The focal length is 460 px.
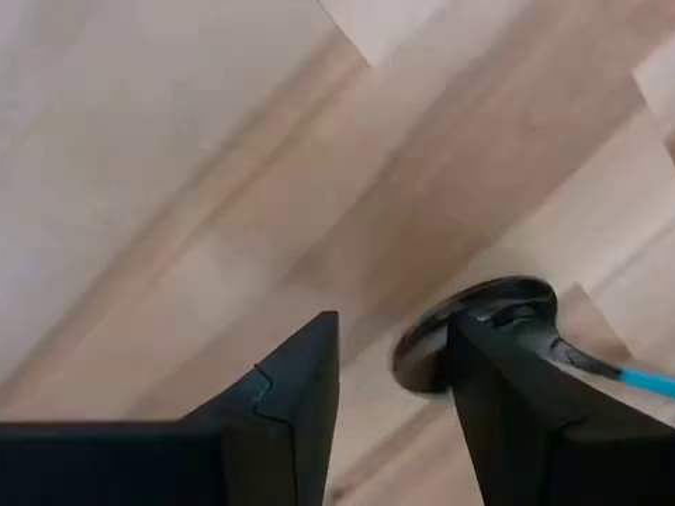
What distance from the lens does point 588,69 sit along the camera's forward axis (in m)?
0.109

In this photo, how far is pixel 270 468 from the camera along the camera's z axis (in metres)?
0.049

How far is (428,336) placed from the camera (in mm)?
134

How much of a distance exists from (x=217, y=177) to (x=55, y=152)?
0.111 ft

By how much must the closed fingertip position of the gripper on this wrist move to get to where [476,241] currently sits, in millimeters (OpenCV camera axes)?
(23, -23, 17)

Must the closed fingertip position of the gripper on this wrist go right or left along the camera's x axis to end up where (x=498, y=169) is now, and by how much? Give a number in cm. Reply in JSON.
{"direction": "right", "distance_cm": 2.7}

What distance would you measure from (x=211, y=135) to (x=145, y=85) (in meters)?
0.016

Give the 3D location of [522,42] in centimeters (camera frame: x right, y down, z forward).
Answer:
(4.3, -4.9, 10.4)

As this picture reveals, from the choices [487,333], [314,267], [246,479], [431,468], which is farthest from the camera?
[431,468]

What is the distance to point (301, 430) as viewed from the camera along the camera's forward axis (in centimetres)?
6.3

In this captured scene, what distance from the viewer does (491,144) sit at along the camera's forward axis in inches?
4.48

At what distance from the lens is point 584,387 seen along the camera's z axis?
66 millimetres

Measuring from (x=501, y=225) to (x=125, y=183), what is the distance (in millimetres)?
96

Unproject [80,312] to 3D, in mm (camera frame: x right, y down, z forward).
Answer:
(-65, 15, 118)

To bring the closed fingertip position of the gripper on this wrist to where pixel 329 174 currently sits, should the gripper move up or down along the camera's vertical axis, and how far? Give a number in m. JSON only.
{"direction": "up", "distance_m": 0.039}

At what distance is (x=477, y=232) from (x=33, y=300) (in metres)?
0.115

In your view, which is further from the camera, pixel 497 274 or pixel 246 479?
pixel 497 274

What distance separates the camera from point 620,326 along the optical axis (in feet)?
0.485

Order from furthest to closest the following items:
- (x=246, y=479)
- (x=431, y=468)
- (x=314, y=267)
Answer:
(x=431, y=468) → (x=314, y=267) → (x=246, y=479)

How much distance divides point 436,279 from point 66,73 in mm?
100

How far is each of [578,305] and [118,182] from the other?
0.135 metres

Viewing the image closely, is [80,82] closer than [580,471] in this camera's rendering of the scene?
No

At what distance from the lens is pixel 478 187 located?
0.119 meters

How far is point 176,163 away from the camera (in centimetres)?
10.5

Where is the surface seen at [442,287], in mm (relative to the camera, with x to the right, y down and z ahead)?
(30, 10, 131)

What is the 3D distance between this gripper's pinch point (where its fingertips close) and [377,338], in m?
0.027

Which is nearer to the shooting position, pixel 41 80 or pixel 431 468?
pixel 41 80
